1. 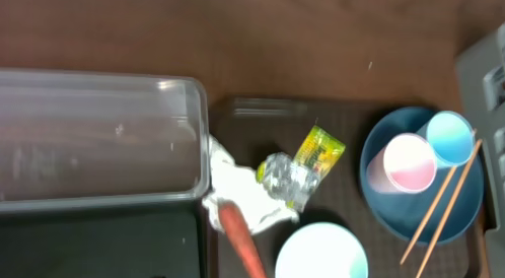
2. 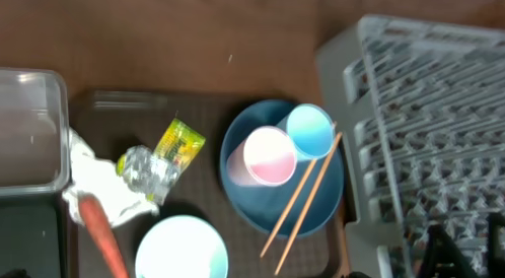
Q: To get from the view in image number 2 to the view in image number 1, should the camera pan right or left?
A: left
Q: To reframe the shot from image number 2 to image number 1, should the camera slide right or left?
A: left
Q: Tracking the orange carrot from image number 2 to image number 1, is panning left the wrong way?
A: yes
